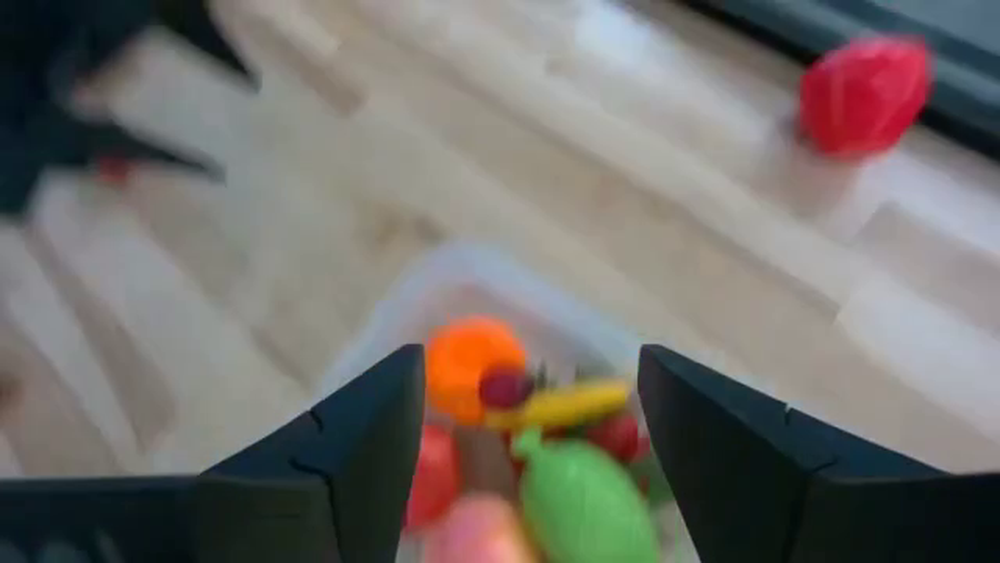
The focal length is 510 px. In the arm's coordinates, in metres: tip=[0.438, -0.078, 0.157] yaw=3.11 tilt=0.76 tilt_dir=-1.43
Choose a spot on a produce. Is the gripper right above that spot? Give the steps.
Produce: pixel (538, 454)
Going straight down, the gripper lands at: (569, 429)
Gap right in the image: about -0.014 m
Gap up in the image: about -0.010 m
Image right, in the arm's axes = (cos(yaw), sin(yaw)) = (cos(3.11), sin(3.11)) = (-1.000, 0.032)
Image up, in the arm's axes = (-sin(yaw), cos(yaw)) = (-0.032, -1.000)
Move = gap right * image right + gap up * image up = -0.014 * (-1.000, 0.032) + (-0.010) * (-0.032, -1.000) = (0.014, 0.010) m
Target = tip + move = (0.438, -0.078) + (0.014, 0.010) = (0.452, -0.068) m
Length of the move = sqrt(0.014^2 + 0.010^2) = 0.017 m
Lined up (within 0.02 m)? 0.017 < 0.02, so yes
